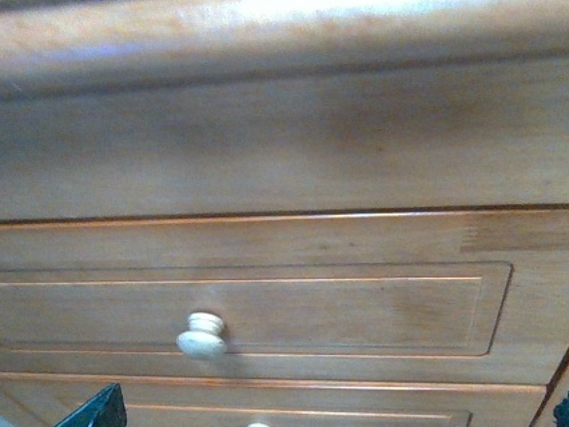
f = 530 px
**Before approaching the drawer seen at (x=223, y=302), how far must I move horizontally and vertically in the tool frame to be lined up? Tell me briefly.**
You'd move 4.1 centimeters left and 7.0 centimeters down.

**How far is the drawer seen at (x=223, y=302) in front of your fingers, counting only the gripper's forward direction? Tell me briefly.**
14.3 centimeters more.

